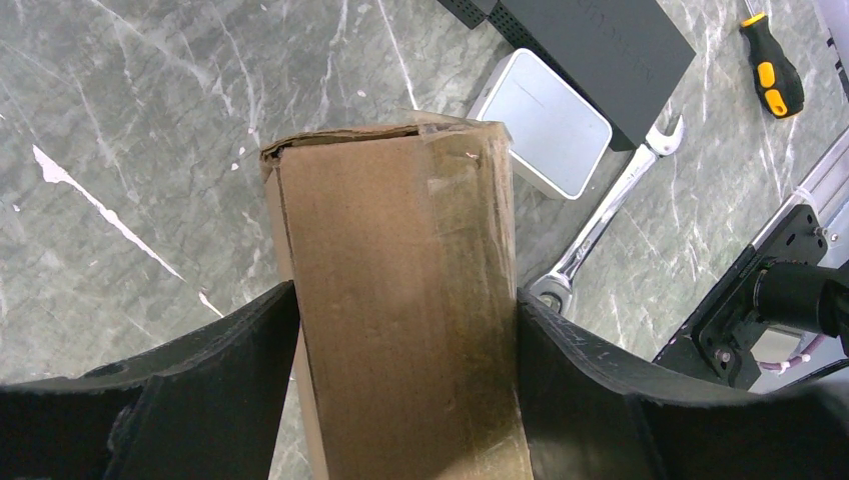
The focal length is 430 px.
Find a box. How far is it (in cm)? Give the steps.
Position in the image: (390, 195)
Edges: (300, 312), (515, 297)
Apparent size = sqrt((515 - 300)^2 + (312 - 297)^2) = 216 px
Real size: about 5.8 cm
Distance = focal length * real size / apparent size = 430 * 5.8 / 216 = 11.5 cm
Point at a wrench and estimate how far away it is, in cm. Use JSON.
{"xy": [550, 289], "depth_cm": 34.5}
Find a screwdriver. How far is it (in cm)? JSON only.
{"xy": [779, 90], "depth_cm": 39.8}
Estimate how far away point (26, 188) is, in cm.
22.8
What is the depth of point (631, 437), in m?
0.062
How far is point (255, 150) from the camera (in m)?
0.266
